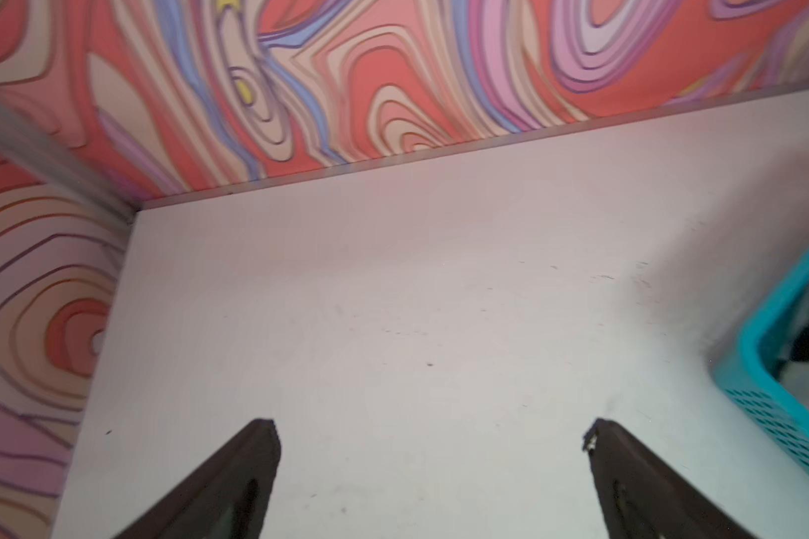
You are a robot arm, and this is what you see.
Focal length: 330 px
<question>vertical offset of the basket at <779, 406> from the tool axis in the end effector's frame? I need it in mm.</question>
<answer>136 millimeters down.</answer>
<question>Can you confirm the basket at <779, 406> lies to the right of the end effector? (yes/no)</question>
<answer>yes</answer>
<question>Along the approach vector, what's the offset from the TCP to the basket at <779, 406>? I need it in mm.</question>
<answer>122 millimeters forward.</answer>
